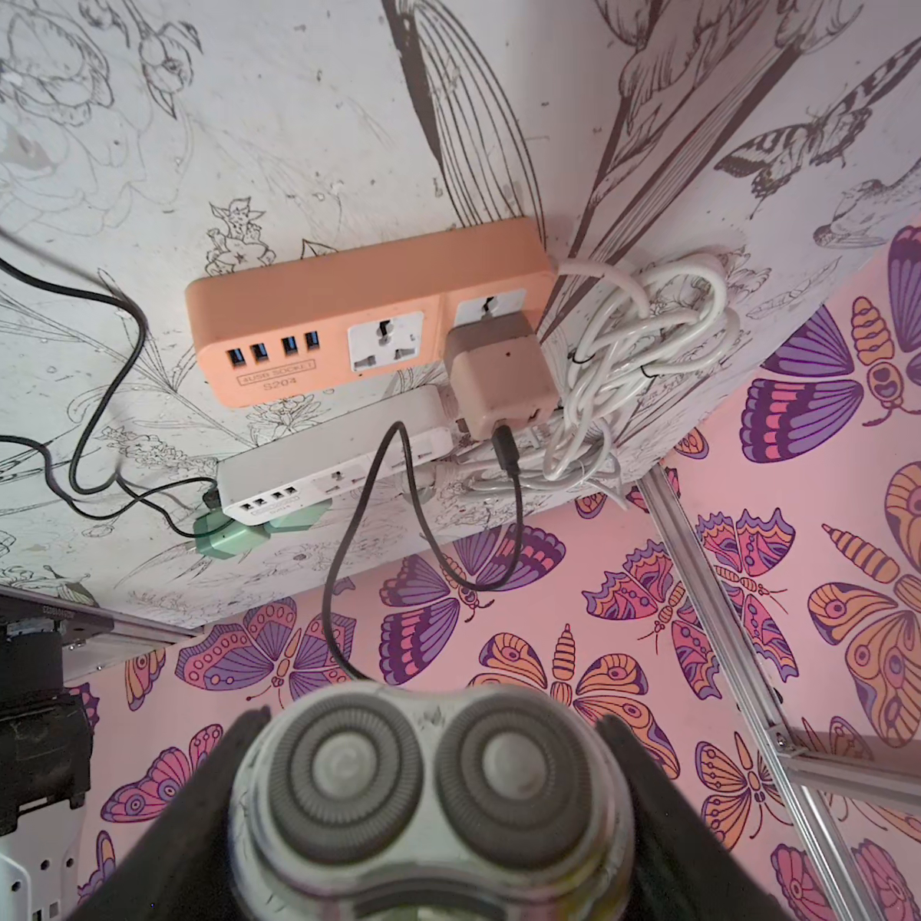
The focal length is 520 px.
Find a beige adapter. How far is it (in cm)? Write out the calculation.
Pixel: (496, 381)
Opposite edges: (483, 320), (517, 429)
Size in pixels = √((517 − 483)² + (429 − 320)²) = 114 px
Real size ≈ 5.0 cm
Depth = focal length × real size / size in pixels = 520 × 5.0 / 114 = 22.8 cm
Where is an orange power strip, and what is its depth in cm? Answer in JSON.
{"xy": [355, 320], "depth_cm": 21.6}
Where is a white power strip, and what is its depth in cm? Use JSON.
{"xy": [341, 477], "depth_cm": 35.0}
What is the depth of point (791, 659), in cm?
64.8
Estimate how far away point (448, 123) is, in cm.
18.7
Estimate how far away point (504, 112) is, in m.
0.191
